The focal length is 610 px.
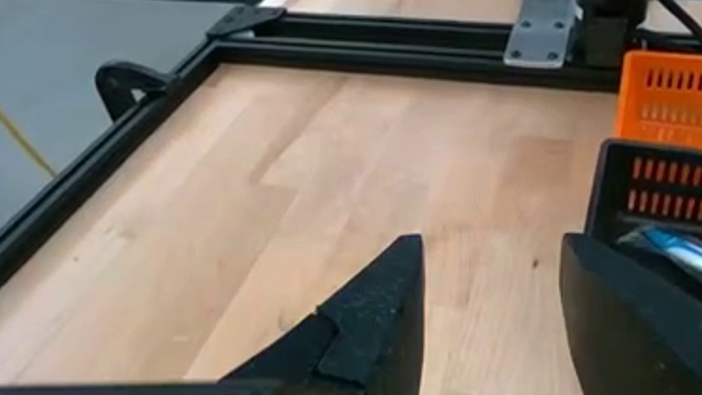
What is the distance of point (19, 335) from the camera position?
1.292 ft

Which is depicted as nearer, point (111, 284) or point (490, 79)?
point (111, 284)

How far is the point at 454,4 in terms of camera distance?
0.613 m

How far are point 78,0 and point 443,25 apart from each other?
9.619 feet

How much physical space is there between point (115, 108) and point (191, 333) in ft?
0.928

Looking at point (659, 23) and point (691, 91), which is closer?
point (691, 91)

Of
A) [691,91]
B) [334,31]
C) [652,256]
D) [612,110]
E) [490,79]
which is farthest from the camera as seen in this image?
[334,31]

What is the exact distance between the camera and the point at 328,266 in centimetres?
39.2

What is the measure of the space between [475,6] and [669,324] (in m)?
0.581

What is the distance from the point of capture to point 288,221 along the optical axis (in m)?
0.426

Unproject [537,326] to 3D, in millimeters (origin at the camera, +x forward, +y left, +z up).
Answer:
(332, -103, -71)

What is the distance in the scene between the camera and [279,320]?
1.209 ft

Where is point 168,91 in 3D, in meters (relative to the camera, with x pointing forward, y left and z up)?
(0.543, 0.155, 0.092)

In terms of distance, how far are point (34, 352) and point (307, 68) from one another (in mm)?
311

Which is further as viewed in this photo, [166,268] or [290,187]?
[290,187]

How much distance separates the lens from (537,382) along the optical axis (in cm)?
31.0

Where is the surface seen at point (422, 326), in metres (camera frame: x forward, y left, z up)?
(0.099, -0.012, -0.021)

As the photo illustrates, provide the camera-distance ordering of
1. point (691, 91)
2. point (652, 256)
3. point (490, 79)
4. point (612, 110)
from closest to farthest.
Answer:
point (652, 256) < point (691, 91) < point (612, 110) < point (490, 79)

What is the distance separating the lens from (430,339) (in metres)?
0.340

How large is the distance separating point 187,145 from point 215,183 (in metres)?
0.059

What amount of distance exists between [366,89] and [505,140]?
141 mm

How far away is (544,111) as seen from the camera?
0.466 m

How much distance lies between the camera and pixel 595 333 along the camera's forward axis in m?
0.086
